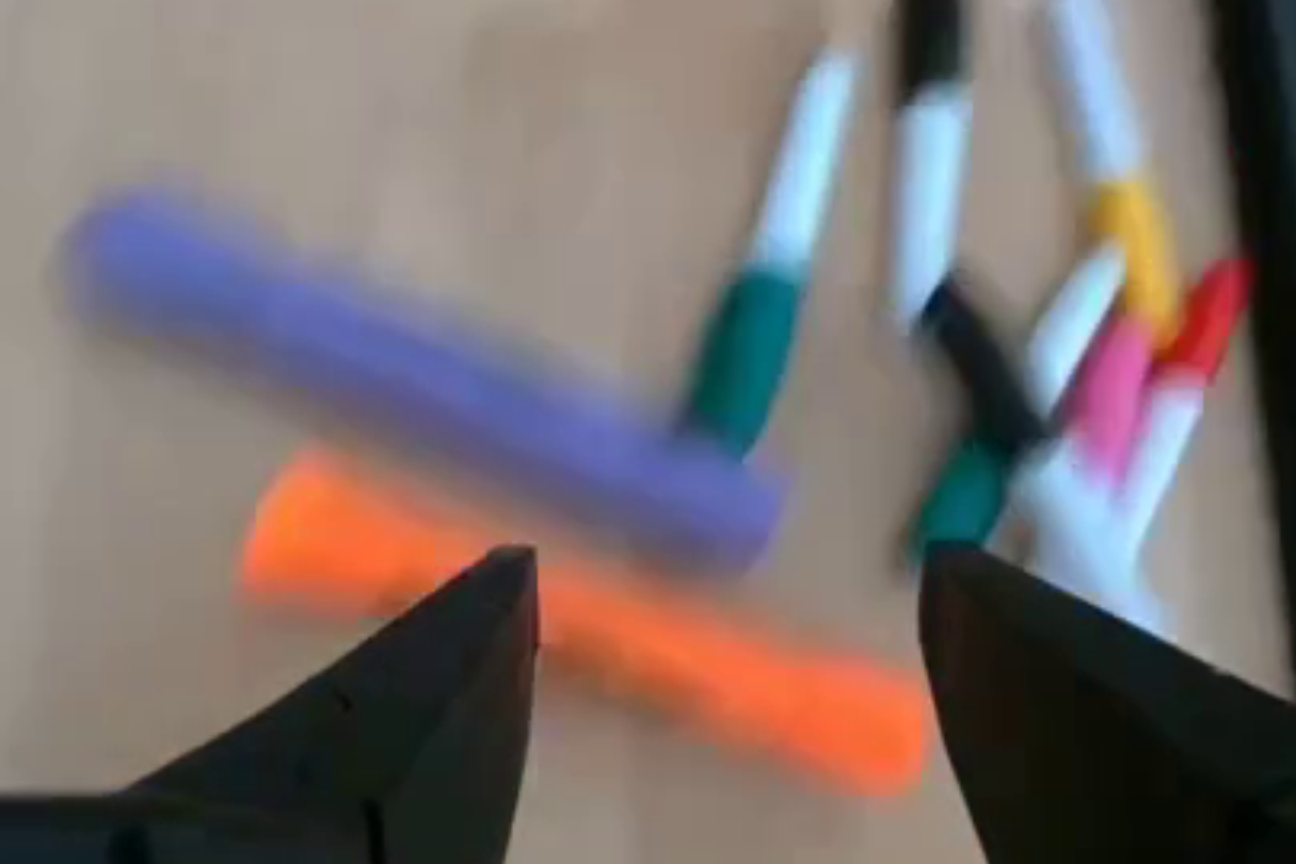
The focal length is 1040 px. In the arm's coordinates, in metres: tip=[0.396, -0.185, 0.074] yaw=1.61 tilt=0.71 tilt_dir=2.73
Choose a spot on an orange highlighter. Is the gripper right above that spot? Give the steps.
Orange highlighter: at (353, 545)
Going straight down, the gripper lands at: (541, 619)
Gap right in the picture ≈ -0.032 m
Gap up in the picture ≈ 0.011 m
Picture right, in the arm's axes = (cos(yaw), sin(yaw)) = (cos(1.61), sin(1.61)) = (-0.039, 0.999)
Picture up, in the arm's axes = (-sin(yaw), cos(yaw)) = (-0.999, -0.039)
Move = gap right × picture right + gap up × picture up = -0.032 × (-0.039, 0.999) + 0.011 × (-0.999, -0.039) = (-0.010, -0.032) m
Target = tip + move = (0.396, -0.185) + (-0.010, -0.032) = (0.386, -0.217) m
Distance to move = √((-0.010)² + (-0.032)²) = 0.034 m
Lined up (within 0.02 m)? 0.034 ≥ 0.02, so no
